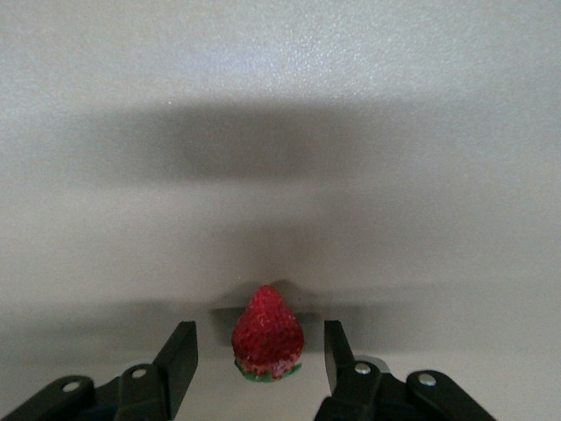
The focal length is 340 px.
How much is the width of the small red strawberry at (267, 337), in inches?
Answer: It's about 1.2 in across.
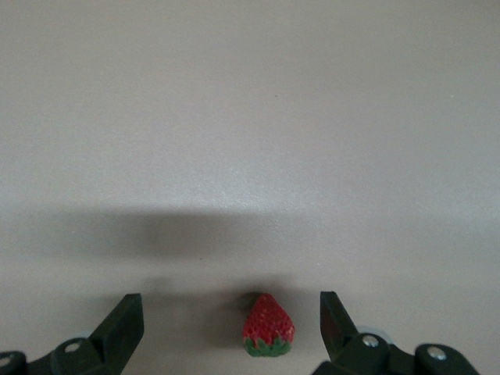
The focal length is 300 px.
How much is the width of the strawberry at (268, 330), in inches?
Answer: It's about 1.2 in across.
